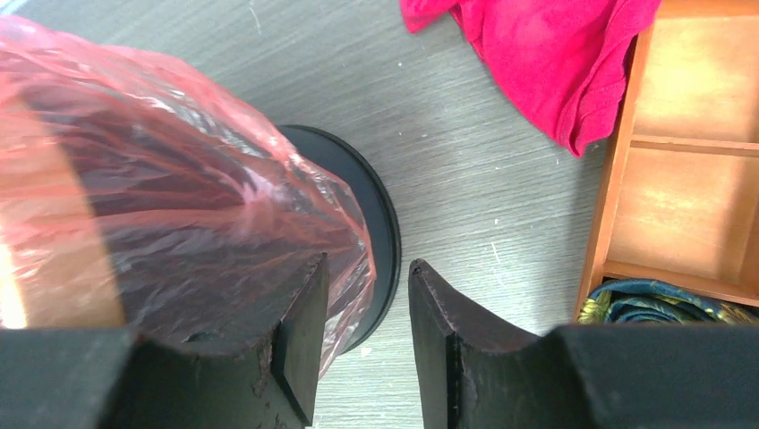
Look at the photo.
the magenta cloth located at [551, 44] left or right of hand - right
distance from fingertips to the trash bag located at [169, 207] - 7.2 centimetres
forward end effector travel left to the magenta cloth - 16.5 centimetres
